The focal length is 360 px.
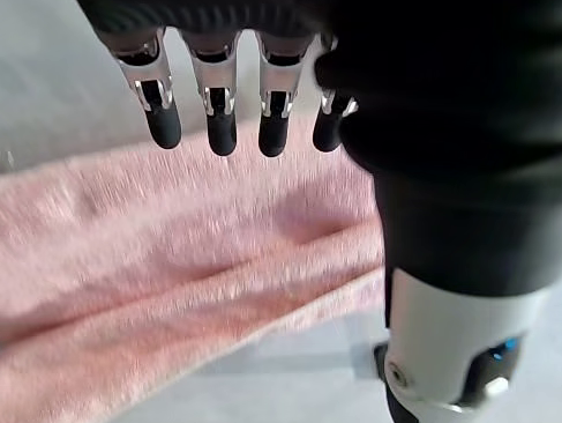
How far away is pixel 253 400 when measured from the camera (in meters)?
0.42

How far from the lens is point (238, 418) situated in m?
0.43

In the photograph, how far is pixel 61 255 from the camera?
0.21 m

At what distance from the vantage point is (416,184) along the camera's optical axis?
0.06m

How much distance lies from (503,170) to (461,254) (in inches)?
0.70

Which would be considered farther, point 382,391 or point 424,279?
point 382,391

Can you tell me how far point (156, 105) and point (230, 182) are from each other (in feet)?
0.24

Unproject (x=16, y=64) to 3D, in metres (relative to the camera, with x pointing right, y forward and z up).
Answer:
(-0.184, 0.249, 0.102)

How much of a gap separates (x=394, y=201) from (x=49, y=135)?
0.936 feet

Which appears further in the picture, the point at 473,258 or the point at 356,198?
the point at 356,198

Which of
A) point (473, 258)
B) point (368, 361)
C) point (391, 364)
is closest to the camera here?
point (473, 258)

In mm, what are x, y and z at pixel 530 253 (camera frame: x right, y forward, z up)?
(42, 62, -7)

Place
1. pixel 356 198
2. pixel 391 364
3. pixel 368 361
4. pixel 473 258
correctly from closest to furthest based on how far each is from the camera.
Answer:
pixel 473 258, pixel 391 364, pixel 356 198, pixel 368 361

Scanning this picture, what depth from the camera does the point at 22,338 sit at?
0.823 feet

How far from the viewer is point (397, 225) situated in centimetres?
7.4

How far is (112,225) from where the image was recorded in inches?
8.29

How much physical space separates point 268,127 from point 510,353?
11.9 centimetres

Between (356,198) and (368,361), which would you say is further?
(368,361)

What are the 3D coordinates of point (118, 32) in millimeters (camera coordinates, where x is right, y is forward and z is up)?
(-38, 85, 42)

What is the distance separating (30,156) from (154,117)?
181 millimetres

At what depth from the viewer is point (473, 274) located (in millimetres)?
68

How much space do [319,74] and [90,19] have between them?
51 millimetres

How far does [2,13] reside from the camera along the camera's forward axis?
9.32 inches
